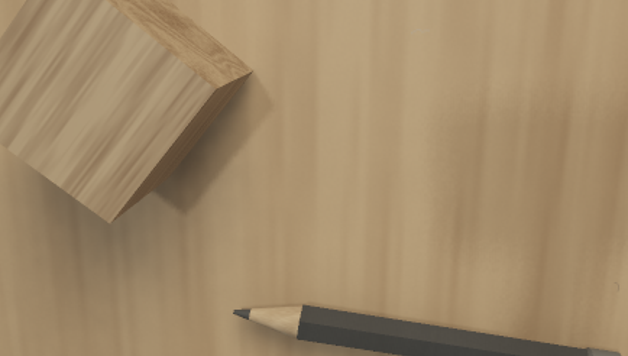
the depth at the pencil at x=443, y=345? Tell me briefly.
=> Depth: 0.151 m.
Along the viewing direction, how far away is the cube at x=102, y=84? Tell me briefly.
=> 0.120 m.
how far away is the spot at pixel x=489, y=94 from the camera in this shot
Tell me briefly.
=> The spot at pixel x=489, y=94 sits about 0.144 m away.
